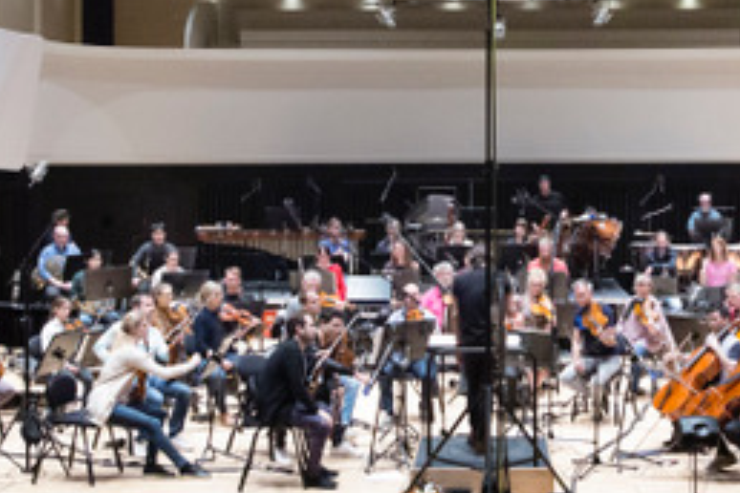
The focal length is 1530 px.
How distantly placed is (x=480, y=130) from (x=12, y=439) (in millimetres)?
10300

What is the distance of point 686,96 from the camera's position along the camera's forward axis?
22.9 meters

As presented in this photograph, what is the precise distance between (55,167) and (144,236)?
6.67ft

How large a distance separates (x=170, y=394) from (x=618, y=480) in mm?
3973

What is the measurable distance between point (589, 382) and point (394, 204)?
9.83 meters

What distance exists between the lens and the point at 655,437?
1434 centimetres

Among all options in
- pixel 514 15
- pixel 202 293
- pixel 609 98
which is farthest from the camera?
pixel 514 15

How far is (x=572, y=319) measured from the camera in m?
13.7

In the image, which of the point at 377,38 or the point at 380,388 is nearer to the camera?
the point at 380,388

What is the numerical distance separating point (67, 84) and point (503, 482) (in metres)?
13.6

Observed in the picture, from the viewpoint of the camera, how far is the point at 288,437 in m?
14.2

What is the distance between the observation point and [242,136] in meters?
23.2

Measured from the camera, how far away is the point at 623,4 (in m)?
26.5

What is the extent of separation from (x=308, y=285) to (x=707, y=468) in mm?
3818

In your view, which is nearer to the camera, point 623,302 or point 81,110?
point 623,302

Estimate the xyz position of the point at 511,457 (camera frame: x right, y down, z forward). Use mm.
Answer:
(1146, 1692, 12303)

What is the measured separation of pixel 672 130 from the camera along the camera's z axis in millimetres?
22913

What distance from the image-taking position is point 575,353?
46.6 feet

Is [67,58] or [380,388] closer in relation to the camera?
[380,388]

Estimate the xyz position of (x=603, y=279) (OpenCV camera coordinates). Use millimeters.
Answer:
(3230, 458, 20929)

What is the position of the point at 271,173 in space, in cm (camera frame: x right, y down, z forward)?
(-154, -116, 2426)

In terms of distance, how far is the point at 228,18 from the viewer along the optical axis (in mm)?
27676

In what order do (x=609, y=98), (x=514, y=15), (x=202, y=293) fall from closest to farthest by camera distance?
(x=202, y=293), (x=609, y=98), (x=514, y=15)
